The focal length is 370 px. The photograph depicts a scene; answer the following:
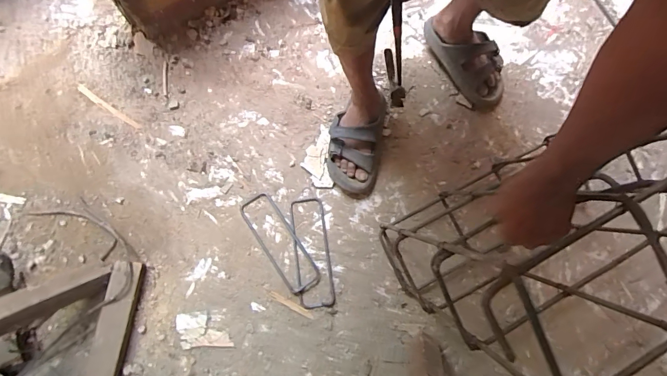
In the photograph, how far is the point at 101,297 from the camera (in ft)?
2.618

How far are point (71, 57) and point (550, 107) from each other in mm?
1300

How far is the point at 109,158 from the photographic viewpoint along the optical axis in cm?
91.8

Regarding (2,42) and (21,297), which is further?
(2,42)

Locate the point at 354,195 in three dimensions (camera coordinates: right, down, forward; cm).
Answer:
(4.9, 1.8, 88.1)

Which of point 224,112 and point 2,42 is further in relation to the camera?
point 2,42

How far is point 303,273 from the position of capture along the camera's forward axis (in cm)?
82.5

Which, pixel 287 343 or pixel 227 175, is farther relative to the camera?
pixel 227 175

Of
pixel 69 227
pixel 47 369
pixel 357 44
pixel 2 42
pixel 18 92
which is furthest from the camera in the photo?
pixel 2 42

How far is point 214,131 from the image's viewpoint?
0.940 m

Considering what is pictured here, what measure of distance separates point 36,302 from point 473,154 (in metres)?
0.957

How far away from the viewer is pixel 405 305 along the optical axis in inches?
31.56

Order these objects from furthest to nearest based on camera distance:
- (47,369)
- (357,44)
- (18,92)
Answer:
(18,92), (47,369), (357,44)

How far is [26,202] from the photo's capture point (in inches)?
34.29

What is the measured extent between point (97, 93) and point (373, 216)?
2.566 ft

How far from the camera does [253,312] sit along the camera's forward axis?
80.0 centimetres

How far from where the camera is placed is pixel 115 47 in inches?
40.05

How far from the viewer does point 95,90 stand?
38.34 inches

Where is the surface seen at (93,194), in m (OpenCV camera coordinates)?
(-0.571, 0.015, 0.882)

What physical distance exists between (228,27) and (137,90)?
29.9 centimetres

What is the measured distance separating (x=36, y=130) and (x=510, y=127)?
1.191 meters

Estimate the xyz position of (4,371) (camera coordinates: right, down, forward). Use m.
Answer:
(-0.643, 0.358, 0.726)

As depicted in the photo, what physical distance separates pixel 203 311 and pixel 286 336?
0.610 ft
